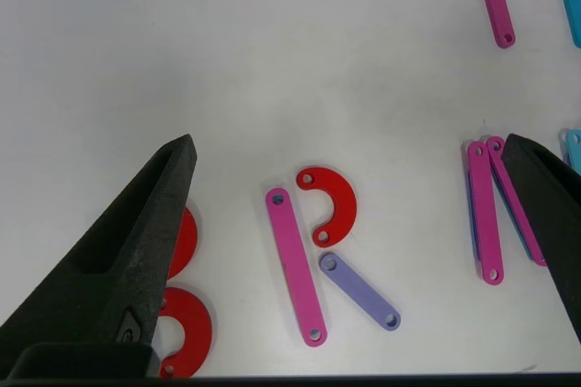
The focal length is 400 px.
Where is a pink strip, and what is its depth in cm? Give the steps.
Location: (277, 198)
Endpoints: (274, 189), (317, 345)
Size in pixels = sqrt((317 - 274)^2 + (345 - 189)^2) = 162 px
Real size ≈ 13.1 cm
Distance from the camera = focal length * real size / size in pixels = 400 * 13.1 / 162 = 32.3 cm
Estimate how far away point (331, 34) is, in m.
0.364
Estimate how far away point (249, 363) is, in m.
0.312
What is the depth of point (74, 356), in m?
0.060
